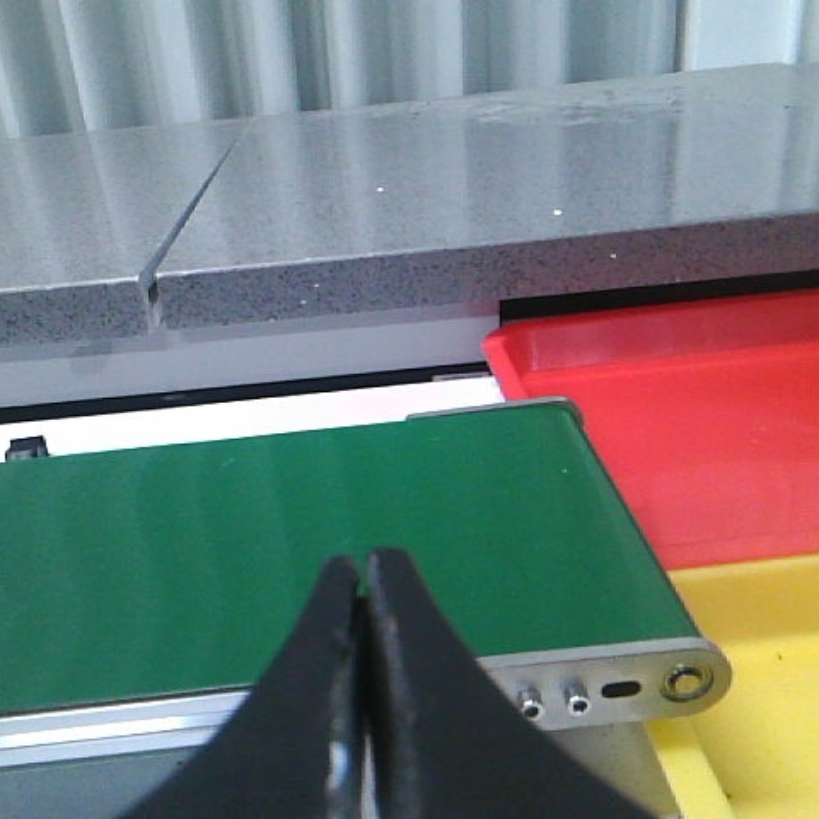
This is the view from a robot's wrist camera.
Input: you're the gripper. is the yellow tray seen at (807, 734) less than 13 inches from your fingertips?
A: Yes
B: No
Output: A
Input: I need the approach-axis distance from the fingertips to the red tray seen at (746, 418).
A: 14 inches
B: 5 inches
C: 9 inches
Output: A
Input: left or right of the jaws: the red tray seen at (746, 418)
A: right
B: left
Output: A
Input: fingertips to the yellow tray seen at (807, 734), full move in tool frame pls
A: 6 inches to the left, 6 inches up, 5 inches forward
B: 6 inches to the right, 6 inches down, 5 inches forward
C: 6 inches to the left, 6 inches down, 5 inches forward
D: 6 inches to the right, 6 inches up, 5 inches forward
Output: B
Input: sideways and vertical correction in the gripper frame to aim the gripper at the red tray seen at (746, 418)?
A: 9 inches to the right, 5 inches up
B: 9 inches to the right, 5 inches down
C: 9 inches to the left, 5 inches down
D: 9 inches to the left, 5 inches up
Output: B
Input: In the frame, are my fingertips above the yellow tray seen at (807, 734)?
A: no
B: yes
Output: B
